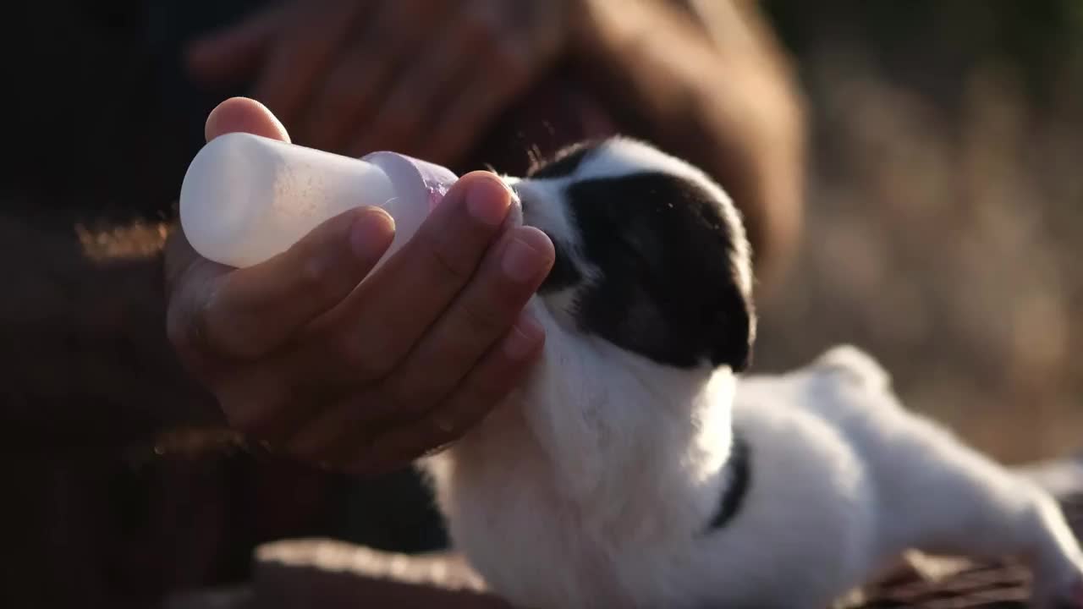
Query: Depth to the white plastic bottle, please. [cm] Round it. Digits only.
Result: 50
